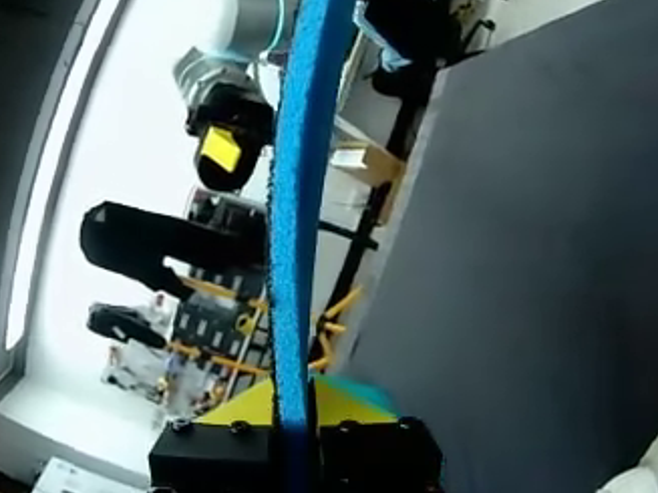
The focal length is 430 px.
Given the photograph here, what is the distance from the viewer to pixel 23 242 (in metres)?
2.51

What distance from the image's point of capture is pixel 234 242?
2.39 m

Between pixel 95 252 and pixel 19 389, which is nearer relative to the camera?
pixel 95 252

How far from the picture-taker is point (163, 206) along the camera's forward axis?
3047mm

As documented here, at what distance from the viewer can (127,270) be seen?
200.4 centimetres

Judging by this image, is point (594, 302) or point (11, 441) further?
point (11, 441)

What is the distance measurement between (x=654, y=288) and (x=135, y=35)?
3467mm

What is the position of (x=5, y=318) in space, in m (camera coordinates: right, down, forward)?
(-2.454, 0.608, 2.535)

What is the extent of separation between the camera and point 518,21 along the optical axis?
203.6cm

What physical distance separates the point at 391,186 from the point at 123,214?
1661 millimetres

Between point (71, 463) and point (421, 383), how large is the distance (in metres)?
3.38

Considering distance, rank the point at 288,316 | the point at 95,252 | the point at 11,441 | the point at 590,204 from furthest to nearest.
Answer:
the point at 11,441, the point at 95,252, the point at 590,204, the point at 288,316

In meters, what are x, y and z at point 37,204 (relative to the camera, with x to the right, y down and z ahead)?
(-2.110, -0.277, 2.554)

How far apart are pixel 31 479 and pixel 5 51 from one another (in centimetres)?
366.8

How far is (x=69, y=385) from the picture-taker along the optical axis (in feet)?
10.58

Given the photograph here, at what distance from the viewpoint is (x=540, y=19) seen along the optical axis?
1817 millimetres

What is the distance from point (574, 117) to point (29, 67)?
3.31 m

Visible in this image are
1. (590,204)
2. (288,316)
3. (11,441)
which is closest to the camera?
(288,316)

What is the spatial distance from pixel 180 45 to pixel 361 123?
1.53 metres

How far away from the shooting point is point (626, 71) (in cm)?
37.4

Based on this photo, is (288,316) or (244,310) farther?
(244,310)

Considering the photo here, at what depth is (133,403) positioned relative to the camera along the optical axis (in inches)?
130.90

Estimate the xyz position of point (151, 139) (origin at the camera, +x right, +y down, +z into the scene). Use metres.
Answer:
(-1.331, -0.797, 2.938)
